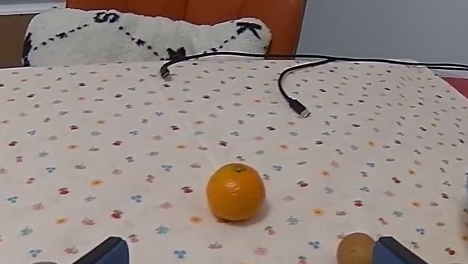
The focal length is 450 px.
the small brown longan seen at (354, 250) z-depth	265 mm
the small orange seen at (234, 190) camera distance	287 mm
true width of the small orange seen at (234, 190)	38 mm
